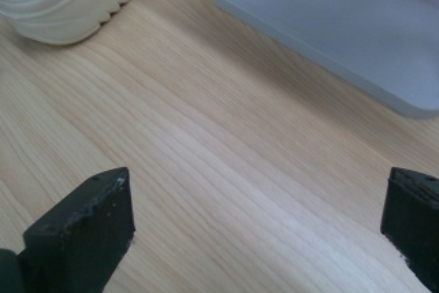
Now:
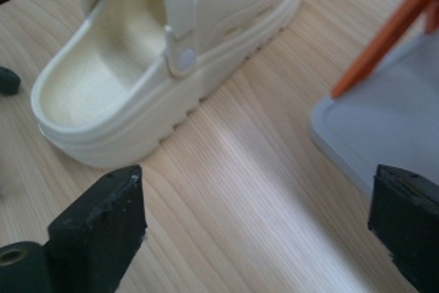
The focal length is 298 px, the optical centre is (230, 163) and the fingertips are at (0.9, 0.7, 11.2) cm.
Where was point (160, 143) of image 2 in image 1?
[101, 25]
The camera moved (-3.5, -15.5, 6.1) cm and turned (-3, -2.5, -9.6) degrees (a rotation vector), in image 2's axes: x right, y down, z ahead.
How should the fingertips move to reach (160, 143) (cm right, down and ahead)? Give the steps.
Same point in image 1: (101, 25)
Lens distortion: small
Corrected for the turn = (101, 25) rotated by (3, 2.5, 9.6) degrees = (139, -11)
Parallax in y = -11 - 143 = -154 px
Pixels from centre = -11 - 163 = -174 px
Depth = (focal length * move down - pixels from centre * move ahead) / parallax = (298 * (-15.5) - (-174) * 6.1) / (-154) = (-4619 - (-1061.4)) / (-154) = -3557.6 / (-154) = 23.1 cm
Right of the camera = (x - centre x) * depth / focal length = (160 - 230) * 23.1 / 298 = -5.4 cm
Down from the camera = (y - centre y) * depth / focal length = (143 - 163) * 23.1 / 298 = -1.6 cm
From the fingertips = (right, down, depth) - fingertips = (-5.4, -1.6, 23.1) - (0.9, 0.7, 11.2) = (-6.3, -2.3, 11.9) cm
Would closing now pinch that exact spot? no
